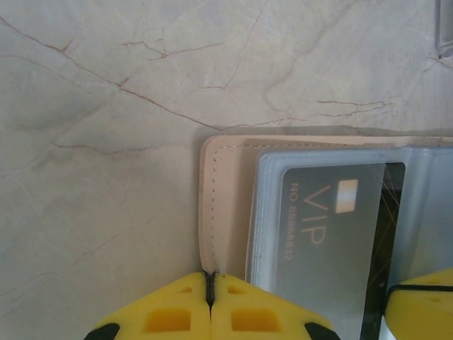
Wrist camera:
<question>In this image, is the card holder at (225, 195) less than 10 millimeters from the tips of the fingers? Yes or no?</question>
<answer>no</answer>
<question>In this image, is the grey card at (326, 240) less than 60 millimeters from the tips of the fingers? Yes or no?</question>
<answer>yes</answer>
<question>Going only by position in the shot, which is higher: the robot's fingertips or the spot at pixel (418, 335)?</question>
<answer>the robot's fingertips</answer>
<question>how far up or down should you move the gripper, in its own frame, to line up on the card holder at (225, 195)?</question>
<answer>28 millimeters up</answer>
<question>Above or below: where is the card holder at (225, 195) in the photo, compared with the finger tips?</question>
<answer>above</answer>
